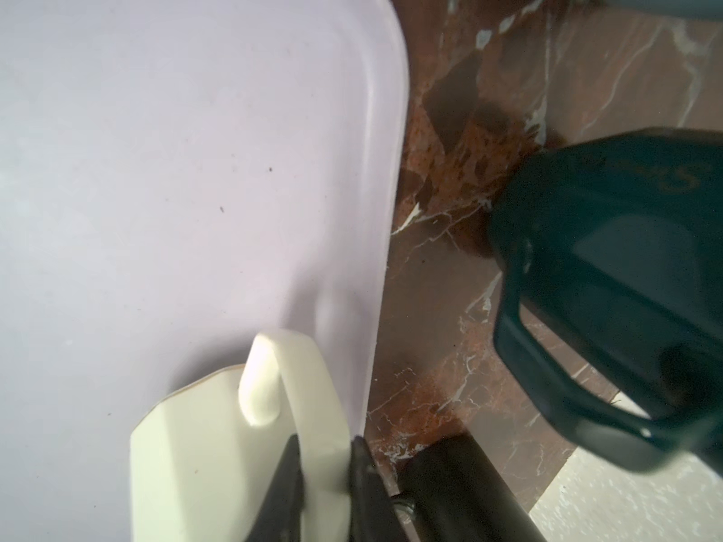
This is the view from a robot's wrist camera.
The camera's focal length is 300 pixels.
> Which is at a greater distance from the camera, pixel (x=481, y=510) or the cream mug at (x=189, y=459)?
pixel (x=481, y=510)
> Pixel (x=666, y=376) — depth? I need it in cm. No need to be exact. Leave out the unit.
9
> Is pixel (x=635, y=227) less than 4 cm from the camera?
Nope
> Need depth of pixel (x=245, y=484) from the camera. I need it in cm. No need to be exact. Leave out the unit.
9
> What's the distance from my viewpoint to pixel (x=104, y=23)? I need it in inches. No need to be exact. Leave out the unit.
3
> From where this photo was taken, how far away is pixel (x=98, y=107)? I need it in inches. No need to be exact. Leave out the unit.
3
